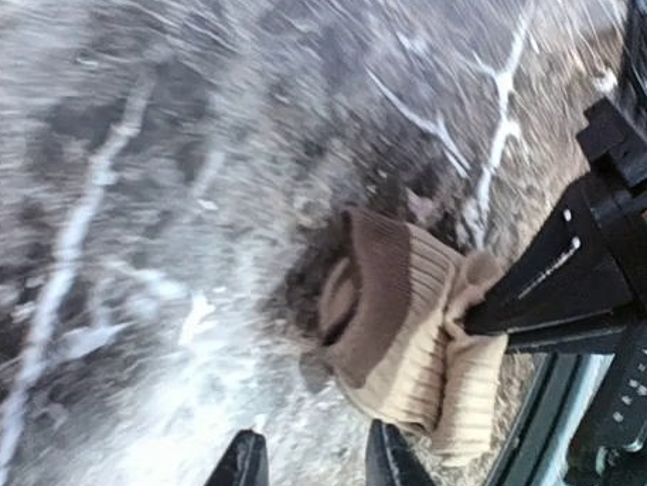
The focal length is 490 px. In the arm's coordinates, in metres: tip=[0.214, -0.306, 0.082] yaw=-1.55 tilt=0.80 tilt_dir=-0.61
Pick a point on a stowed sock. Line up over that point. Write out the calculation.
Stowed sock: pixel (401, 356)
Going straight down, the gripper lands at: (203, 383)
Offset right in the picture: about 0.073 m
Offset up in the picture: about 0.004 m
Picture right, in the arm's axes = (cos(yaw), sin(yaw)) = (cos(-1.55), sin(-1.55)) = (0.021, -1.000)
Picture up, in the arm's axes = (-sin(yaw), cos(yaw)) = (1.000, 0.021)
Move = offset right * picture right + offset up * picture up = 0.073 * (0.021, -1.000) + 0.004 * (1.000, 0.021) = (0.006, -0.073) m
Target = tip + move = (0.214, -0.306) + (0.006, -0.073) = (0.220, -0.379) m
Length of the move = sqrt(0.006^2 + (-0.073)^2) = 0.073 m
Already lined up (within 0.02 m)? 0.073 >= 0.02, so no
